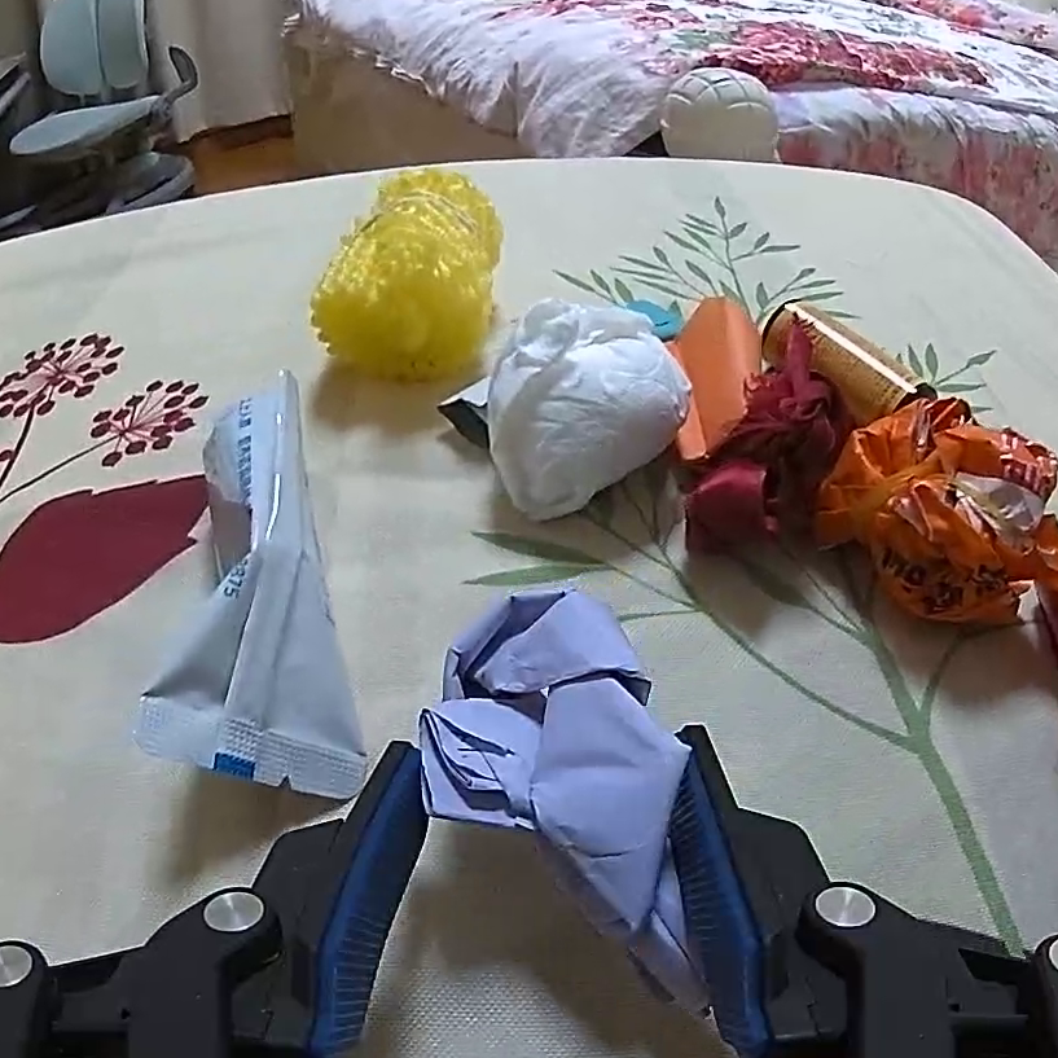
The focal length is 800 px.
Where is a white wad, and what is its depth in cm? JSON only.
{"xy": [587, 426], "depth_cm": 17.2}
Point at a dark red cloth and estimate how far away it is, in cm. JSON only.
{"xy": [762, 459], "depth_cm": 16.7}
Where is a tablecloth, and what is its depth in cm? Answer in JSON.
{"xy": [14, 368], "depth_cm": 25.6}
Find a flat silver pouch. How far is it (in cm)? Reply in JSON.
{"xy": [260, 627], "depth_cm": 13.7}
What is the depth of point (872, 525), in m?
0.164
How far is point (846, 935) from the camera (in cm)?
7.0
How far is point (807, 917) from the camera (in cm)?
7.3
